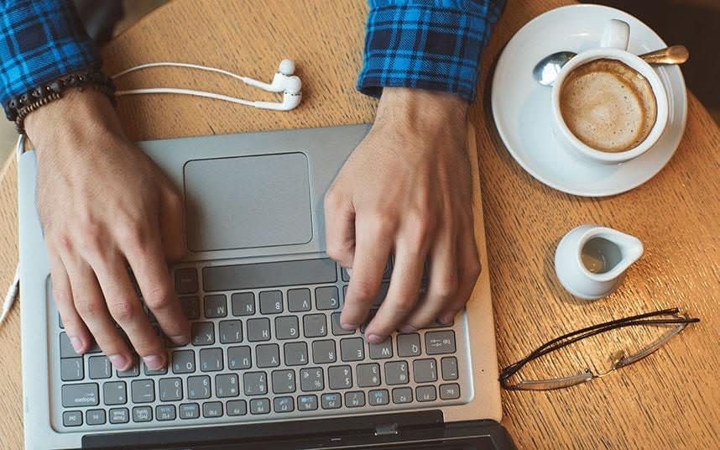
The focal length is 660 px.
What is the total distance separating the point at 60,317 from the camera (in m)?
0.58

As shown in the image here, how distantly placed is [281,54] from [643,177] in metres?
0.35

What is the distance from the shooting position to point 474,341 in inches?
22.4

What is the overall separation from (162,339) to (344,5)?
354 millimetres

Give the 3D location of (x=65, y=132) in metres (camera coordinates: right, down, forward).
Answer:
(-0.26, -0.08, 0.58)

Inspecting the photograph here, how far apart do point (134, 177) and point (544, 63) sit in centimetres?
38

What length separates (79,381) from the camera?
57 centimetres

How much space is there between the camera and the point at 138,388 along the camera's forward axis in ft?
1.86

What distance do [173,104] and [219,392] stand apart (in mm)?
268

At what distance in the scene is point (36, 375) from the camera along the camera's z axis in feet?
1.86

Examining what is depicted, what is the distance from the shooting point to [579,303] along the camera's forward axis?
0.60 metres

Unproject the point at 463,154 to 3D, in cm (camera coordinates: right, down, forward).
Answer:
(9, -6, 59)

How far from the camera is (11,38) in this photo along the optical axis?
1.92 ft

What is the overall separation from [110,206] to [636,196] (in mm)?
470

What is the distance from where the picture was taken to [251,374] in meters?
0.57

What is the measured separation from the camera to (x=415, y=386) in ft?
1.86

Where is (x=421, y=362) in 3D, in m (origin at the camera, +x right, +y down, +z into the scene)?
(0.05, 0.12, 0.57)

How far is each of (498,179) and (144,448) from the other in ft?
1.27
